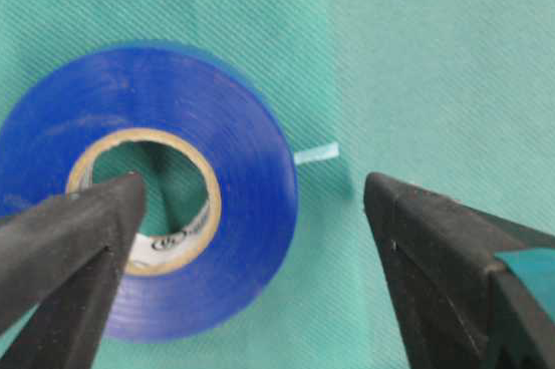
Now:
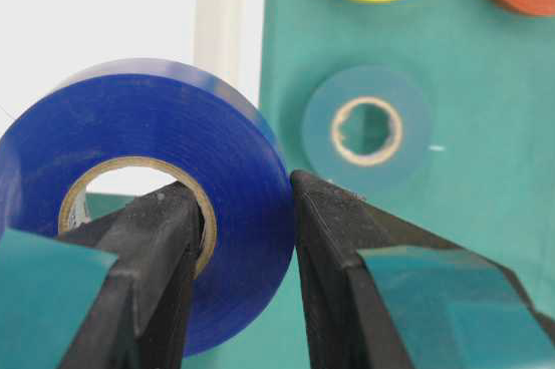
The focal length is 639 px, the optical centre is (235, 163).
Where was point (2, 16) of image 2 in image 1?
out of view
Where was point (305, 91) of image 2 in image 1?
out of view
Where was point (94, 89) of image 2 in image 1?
moved
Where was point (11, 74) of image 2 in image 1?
out of view
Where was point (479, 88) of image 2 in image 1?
out of view
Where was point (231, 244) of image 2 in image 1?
moved
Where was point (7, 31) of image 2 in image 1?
out of view
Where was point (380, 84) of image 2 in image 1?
out of view
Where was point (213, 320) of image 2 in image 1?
moved
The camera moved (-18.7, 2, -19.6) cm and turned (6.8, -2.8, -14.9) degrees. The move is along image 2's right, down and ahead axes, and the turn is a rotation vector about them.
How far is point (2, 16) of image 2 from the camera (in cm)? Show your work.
Match in image 1: out of view, so can't triangulate
Depth ≈ 37.4 cm
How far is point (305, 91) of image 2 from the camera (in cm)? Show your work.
Match in image 1: out of view, so can't triangulate
Depth ≈ 37.2 cm
